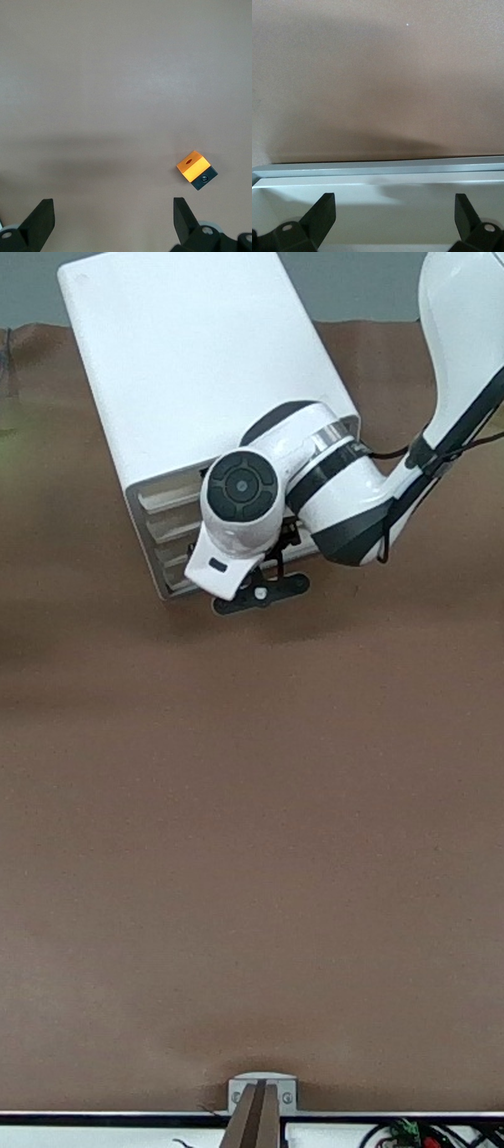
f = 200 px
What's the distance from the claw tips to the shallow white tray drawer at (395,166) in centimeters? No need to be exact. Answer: 3 centimetres.
